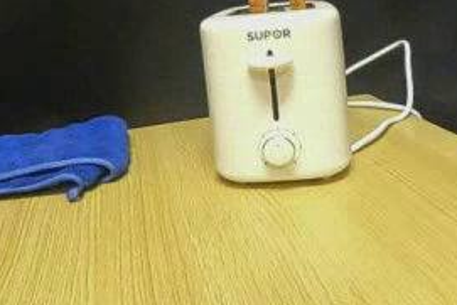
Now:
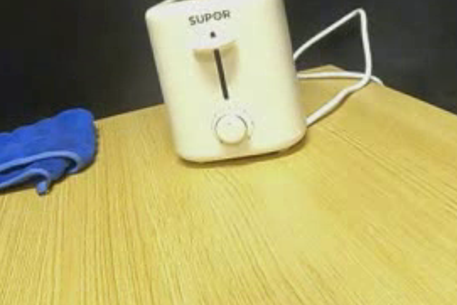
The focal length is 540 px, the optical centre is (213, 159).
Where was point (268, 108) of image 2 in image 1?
[318, 133]
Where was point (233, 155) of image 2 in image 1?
[278, 178]
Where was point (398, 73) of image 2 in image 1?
[439, 108]
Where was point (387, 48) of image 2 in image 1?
[428, 81]
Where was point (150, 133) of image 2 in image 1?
[186, 148]
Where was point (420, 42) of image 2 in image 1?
out of view
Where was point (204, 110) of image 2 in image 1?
[253, 129]
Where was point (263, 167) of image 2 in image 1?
[307, 193]
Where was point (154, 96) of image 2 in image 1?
[196, 110]
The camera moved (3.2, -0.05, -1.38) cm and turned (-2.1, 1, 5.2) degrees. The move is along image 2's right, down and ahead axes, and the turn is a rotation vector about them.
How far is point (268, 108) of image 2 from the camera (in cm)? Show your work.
Same point in image 1: (318, 133)
Lens distortion: too large to triangulate
Depth by eye ≈ 50.8 cm
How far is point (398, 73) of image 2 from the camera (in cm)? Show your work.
Same point in image 1: (439, 108)
Lens distortion: too large to triangulate
Depth by eye ≈ 81.4 cm
